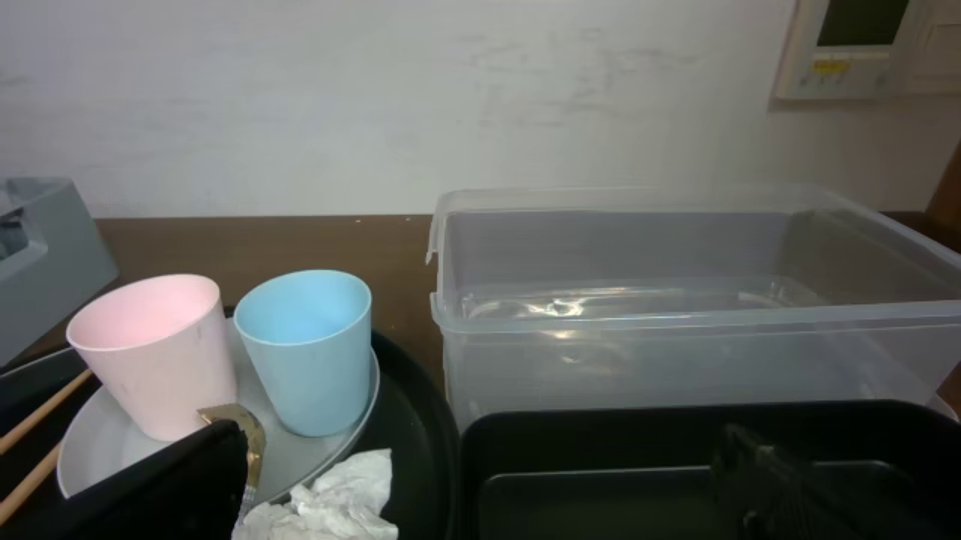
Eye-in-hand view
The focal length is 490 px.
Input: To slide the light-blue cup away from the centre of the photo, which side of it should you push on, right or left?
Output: right
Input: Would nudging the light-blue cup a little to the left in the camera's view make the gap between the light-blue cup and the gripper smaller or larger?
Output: larger
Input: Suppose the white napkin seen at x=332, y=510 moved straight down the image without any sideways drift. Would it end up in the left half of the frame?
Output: yes
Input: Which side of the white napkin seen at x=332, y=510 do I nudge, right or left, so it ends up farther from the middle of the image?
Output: right
